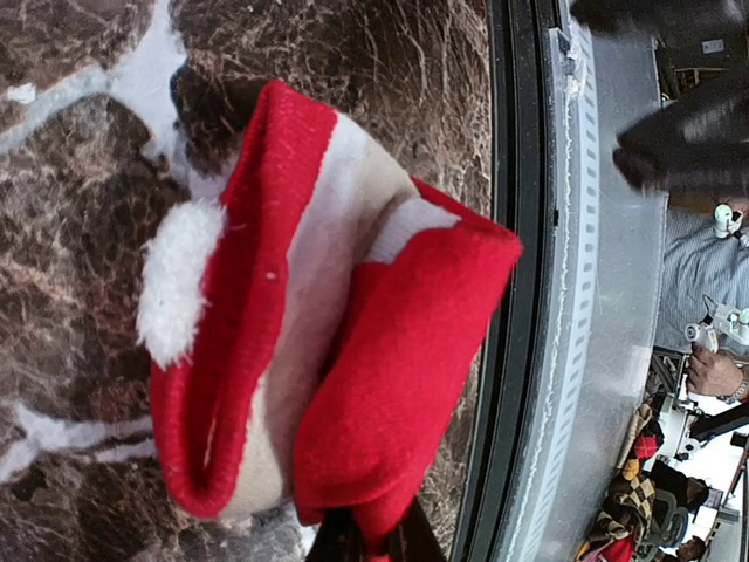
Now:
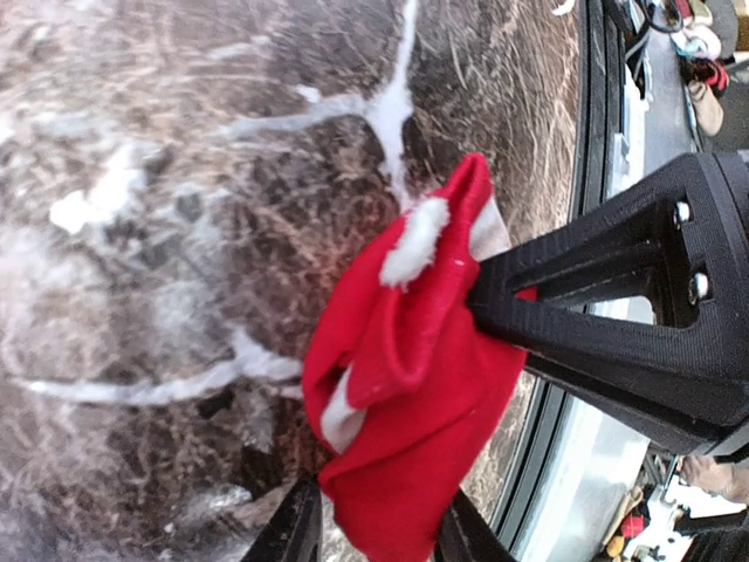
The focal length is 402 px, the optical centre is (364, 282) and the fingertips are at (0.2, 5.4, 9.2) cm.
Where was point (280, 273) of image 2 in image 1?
[39, 330]
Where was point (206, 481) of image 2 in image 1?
[59, 557]
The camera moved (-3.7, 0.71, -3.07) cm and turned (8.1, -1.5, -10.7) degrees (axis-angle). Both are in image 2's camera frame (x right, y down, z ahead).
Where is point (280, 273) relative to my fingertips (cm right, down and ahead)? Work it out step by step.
Same point in image 1: (39, 330)
Lens distortion: too large to triangulate
Depth by eye ~ 8.3 cm
Right of the camera = (x - centre x) * depth / focal length = (280 - 364) * 8.3 / 402 = -1.7 cm
Down from the camera = (y - centre y) * depth / focal length = (273 - 282) * 8.3 / 402 = -0.2 cm
Offset = (right, down, depth) - fingertips = (-1.7, -0.2, 8.3) - (0.2, 5.4, 9.2) = (-1.9, -5.6, -0.9) cm
Would closing now pinch that exact spot? no
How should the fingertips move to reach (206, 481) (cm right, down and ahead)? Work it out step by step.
Same point in image 1: (59, 557)
Lens distortion: too large to triangulate
Depth by eye ~ 7.7 cm
Right of the camera ~ -3.5 cm
Down from the camera ~ 4.4 cm
Offset = (right, down, depth) - fingertips = (-3.5, 4.4, 7.7) - (0.2, 5.4, 9.2) = (-3.7, -1.0, -1.5) cm
Would closing now pinch that exact spot? maybe
